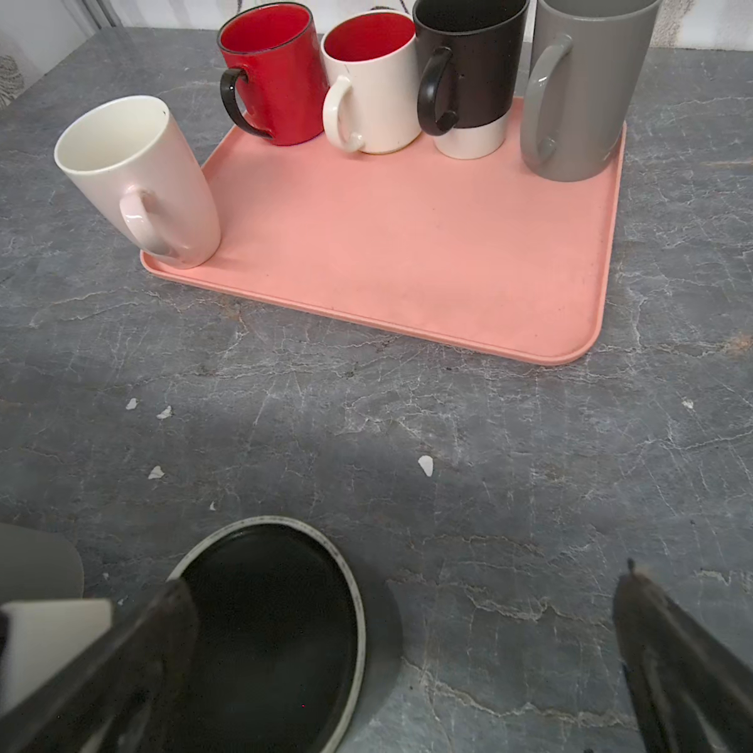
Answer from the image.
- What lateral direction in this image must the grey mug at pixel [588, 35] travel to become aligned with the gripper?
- Left
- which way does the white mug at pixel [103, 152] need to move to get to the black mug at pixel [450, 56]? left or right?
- Right
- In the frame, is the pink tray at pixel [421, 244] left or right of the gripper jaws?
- Right
